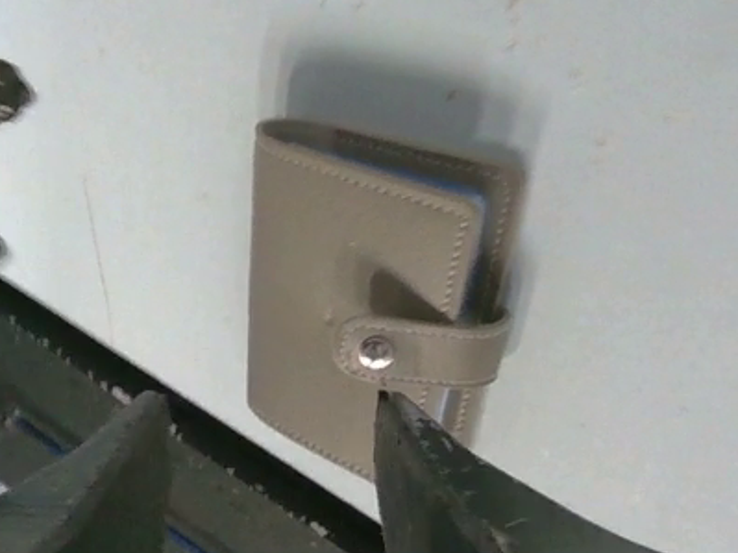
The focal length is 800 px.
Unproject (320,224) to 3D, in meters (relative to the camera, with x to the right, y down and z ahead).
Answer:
(-0.015, -0.015, 0.233)

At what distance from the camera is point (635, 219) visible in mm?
213

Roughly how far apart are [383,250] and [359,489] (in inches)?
4.39

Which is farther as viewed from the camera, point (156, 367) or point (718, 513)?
point (156, 367)

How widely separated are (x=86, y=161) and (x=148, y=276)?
0.05 meters

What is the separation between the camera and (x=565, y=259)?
0.23m

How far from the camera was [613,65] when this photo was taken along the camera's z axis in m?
0.20

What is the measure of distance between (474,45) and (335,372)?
0.345 feet

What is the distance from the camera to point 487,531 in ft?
0.28

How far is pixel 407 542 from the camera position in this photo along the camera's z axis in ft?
0.38

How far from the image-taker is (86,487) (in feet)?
0.30

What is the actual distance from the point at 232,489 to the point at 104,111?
16.0 centimetres

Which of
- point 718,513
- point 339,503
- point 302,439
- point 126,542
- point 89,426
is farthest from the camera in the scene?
point 89,426

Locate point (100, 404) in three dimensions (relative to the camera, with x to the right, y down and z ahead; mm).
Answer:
(-121, 58, 346)

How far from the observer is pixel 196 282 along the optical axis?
29.2 cm

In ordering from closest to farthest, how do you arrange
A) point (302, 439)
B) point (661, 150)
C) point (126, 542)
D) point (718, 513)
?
point (126, 542), point (661, 150), point (718, 513), point (302, 439)

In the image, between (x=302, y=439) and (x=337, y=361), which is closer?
(x=337, y=361)

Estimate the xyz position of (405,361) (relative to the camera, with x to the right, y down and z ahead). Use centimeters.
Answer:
(1.0, 2.5, 23.4)

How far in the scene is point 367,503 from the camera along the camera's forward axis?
296 mm

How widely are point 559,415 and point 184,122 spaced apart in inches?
6.01

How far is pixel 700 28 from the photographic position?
191 millimetres

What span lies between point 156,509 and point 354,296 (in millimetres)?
119
